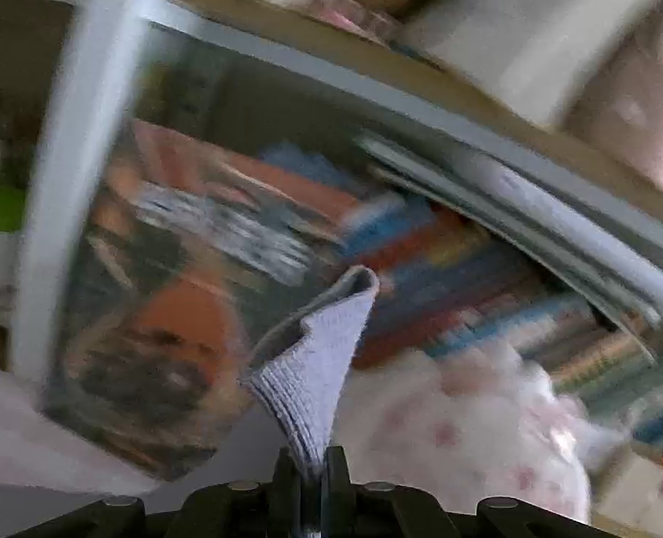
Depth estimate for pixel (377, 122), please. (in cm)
46.3 centimeters

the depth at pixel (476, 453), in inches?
13.7 inches

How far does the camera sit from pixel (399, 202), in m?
0.459 meters

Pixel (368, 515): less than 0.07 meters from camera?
No

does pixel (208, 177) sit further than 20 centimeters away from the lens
Yes

